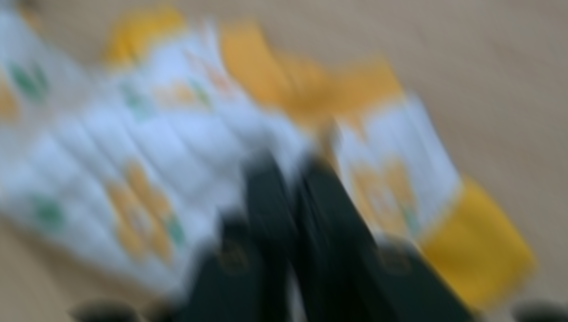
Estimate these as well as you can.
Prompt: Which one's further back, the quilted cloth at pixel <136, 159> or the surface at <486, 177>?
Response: the surface at <486, 177>

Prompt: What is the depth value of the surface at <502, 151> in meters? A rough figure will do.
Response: 0.19 meters

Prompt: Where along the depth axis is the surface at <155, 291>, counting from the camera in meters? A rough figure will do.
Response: 0.13 meters

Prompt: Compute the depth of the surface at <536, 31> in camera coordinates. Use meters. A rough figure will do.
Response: 0.23 meters

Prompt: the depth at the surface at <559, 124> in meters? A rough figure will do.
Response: 0.20 meters

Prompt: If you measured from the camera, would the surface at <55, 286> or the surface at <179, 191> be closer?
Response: the surface at <179, 191>

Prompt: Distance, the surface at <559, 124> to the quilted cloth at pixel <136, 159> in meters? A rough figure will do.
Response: 0.19 meters

